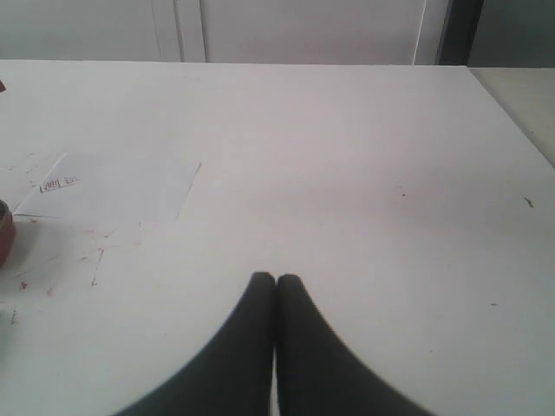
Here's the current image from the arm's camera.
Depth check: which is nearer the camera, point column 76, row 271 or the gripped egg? No gripped egg visible.
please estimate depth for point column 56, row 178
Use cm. 46.6
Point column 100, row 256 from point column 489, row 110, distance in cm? 49.9
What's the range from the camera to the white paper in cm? 45.2
